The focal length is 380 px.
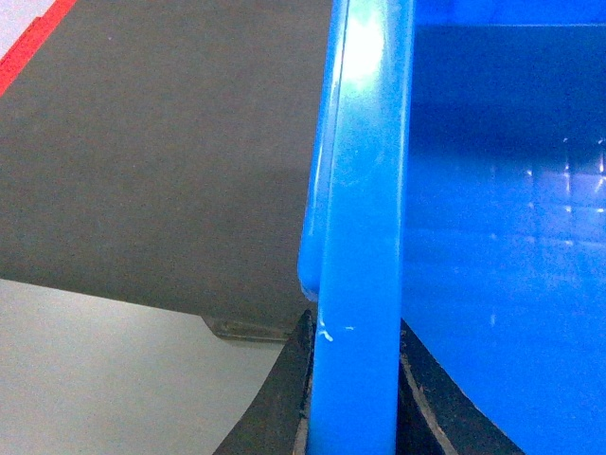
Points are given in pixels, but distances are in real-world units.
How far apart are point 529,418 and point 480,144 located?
0.164 m

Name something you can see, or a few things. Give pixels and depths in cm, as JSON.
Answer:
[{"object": "box", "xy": [360, 189], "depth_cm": 7.3}]

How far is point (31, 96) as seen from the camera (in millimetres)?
507

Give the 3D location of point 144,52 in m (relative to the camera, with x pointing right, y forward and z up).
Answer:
(-0.235, 0.534, 0.259)

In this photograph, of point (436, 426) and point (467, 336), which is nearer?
point (436, 426)

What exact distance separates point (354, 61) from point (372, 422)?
7.2 cm

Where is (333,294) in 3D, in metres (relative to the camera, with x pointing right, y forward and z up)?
(0.004, 0.070, -0.011)

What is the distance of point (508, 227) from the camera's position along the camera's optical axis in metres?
0.232

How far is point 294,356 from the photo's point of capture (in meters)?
0.080

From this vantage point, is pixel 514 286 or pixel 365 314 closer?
pixel 365 314

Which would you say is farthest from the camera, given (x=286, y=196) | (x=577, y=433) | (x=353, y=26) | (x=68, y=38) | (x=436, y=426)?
(x=68, y=38)

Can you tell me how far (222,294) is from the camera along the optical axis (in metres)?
0.352

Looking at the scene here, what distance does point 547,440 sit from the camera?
194 mm

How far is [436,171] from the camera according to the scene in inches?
9.94

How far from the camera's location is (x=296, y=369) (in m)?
0.076

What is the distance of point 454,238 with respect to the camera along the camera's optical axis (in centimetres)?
23.4

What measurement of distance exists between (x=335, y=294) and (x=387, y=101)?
1.61 inches

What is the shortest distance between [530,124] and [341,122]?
0.224 metres
